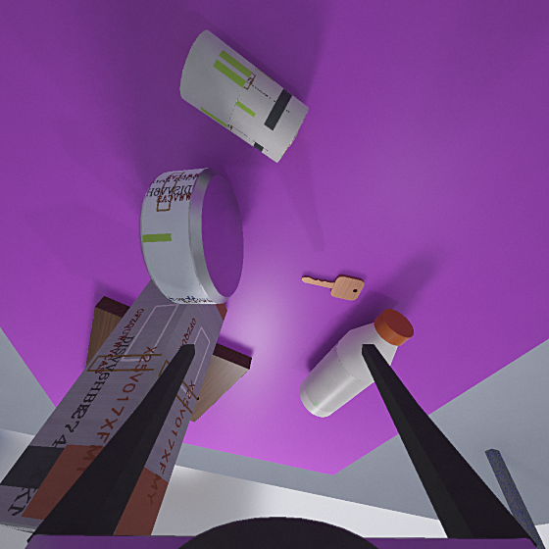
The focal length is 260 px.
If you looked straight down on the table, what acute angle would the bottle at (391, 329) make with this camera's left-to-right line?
About 69 deg.
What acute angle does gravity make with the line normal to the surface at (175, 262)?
About 14 deg.
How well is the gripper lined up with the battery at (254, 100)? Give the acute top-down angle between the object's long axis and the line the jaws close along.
About 32 deg.
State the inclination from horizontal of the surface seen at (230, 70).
About 40 deg.
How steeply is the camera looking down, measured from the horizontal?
About 50 deg.
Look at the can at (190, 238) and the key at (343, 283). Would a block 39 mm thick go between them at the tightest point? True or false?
True.
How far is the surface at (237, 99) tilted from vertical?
About 82 deg.
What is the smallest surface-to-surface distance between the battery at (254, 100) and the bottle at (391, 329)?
About 153 mm.
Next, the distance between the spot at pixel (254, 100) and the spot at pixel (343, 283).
About 158 mm.
